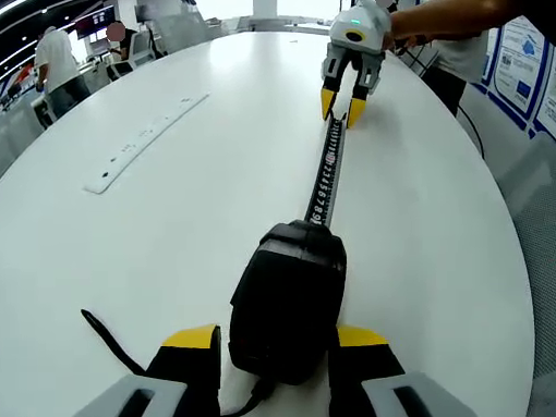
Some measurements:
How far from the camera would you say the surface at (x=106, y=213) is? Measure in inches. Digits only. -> 8.3
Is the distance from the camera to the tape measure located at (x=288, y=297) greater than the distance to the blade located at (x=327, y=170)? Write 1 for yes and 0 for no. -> 0
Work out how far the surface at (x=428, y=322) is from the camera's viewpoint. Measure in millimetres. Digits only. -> 140
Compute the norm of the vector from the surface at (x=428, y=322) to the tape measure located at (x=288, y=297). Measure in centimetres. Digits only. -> 14.6
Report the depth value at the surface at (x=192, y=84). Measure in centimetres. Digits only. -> 47.8
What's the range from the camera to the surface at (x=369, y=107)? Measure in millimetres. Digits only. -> 388
